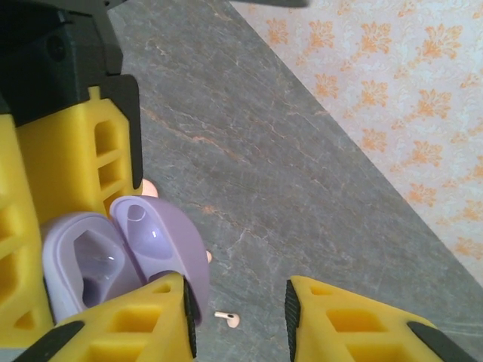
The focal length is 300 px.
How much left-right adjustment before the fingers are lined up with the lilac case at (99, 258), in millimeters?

Left 42 mm.

